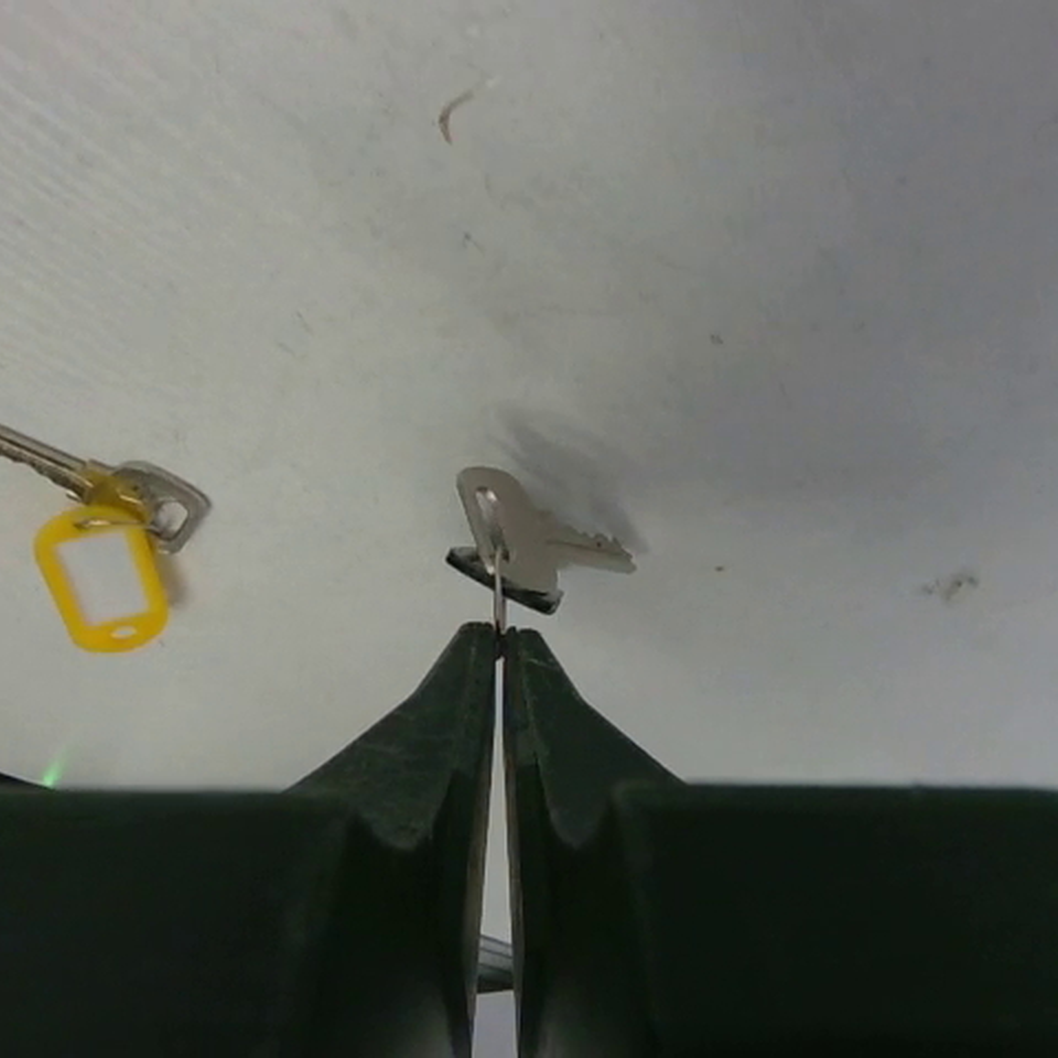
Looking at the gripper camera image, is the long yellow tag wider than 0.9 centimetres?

Yes

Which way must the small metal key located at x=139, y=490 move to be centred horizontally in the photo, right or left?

Right

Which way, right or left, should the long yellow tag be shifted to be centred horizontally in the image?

Right

